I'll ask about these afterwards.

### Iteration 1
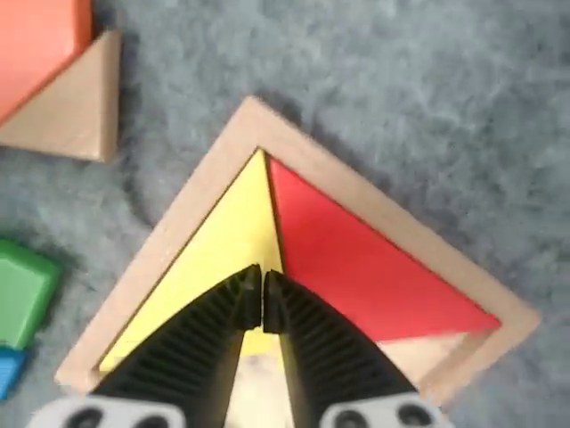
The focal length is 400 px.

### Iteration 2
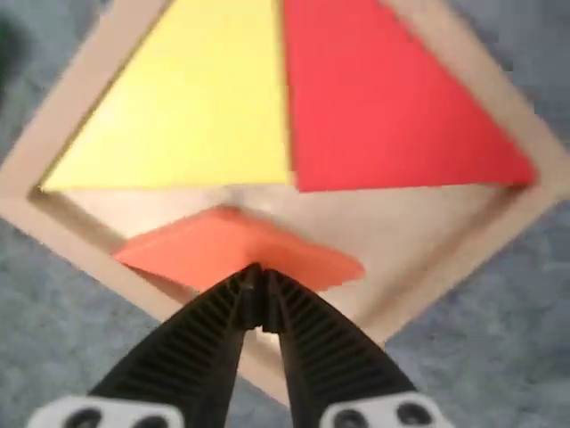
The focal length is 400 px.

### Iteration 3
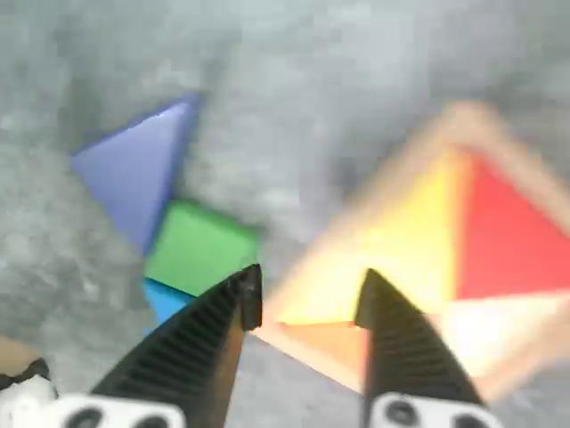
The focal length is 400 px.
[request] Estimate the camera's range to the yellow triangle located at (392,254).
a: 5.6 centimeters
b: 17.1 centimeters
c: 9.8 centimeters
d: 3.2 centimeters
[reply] b
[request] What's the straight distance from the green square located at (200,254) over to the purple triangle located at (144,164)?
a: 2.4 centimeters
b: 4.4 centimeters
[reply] b
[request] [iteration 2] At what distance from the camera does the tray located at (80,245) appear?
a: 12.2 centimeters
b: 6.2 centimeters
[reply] a
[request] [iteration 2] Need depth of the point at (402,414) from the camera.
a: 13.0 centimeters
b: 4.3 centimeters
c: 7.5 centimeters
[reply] c
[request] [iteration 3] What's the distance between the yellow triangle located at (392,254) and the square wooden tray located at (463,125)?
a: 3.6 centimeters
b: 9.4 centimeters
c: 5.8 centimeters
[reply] c
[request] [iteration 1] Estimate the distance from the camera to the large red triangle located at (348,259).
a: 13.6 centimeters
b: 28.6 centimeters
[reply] a
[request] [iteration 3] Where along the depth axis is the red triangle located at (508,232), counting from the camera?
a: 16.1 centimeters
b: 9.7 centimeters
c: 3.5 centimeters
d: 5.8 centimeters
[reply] a
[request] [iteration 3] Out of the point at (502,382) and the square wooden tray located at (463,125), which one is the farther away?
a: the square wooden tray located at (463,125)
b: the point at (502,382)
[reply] b
